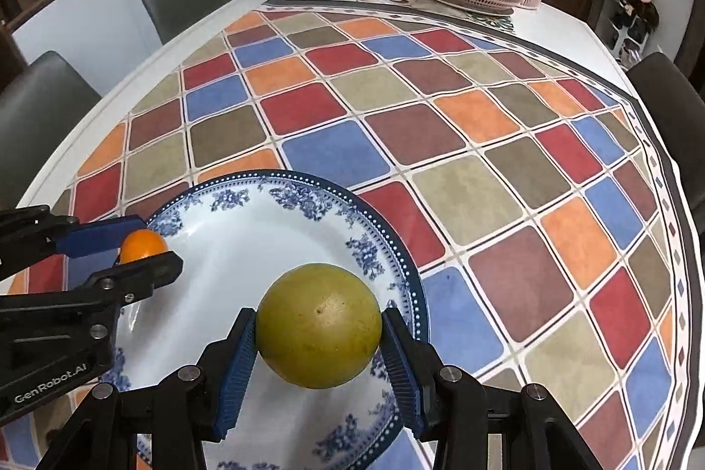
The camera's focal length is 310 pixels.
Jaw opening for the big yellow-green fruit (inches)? 1.6 inches or so.
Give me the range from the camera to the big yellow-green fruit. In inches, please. Approximately 3.6 inches.
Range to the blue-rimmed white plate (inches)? I'd say 8.1 inches.
